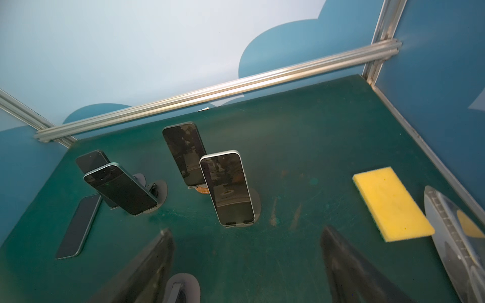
If you moved straight from the lens to each object at the same pace, which trip, to the yellow sponge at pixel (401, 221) or the dark phone at pixel (81, 221), would be slower? Answer: the dark phone
If a visual-servo error is the yellow sponge's pixel position minus the white-rimmed phone at pixel (221, 165)'s, does the x part of that error point right or left? Answer: right
The gripper is over the yellow sponge and must go to the dark phone at pixel (81, 221). Which way across the image should it move, right or left? Answer: left
For an observer opposite the camera and looking at it, does the white-rimmed phone at pixel (221, 165) appear to the right of the dark phone at pixel (81, 221)? Answer: no
